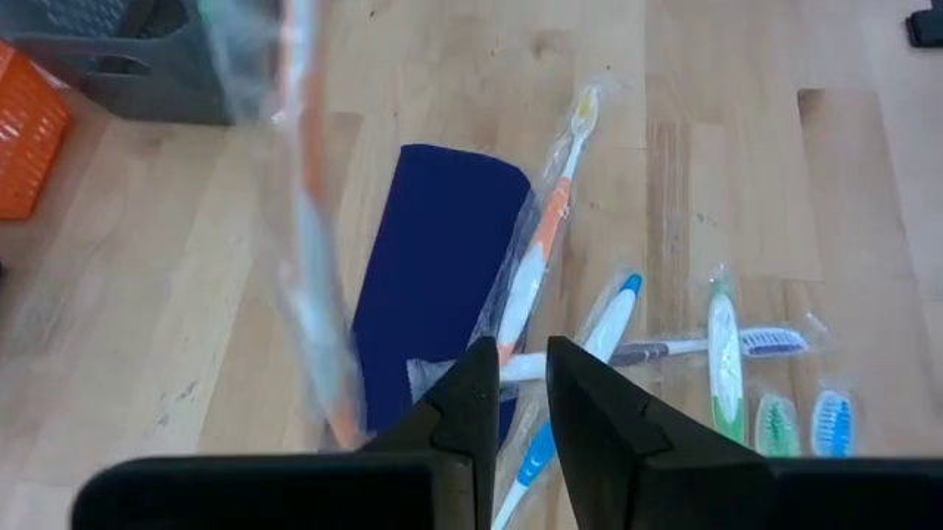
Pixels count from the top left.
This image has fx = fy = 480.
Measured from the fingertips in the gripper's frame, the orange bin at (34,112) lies 29.9cm left, 4.7cm up and 22.7cm forward.
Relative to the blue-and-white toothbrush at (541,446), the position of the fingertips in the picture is higher.
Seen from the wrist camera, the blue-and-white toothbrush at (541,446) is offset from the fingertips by 2.2cm right.
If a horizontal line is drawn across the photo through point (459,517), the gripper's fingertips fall above it.
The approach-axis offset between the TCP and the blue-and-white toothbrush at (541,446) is 9.3cm.
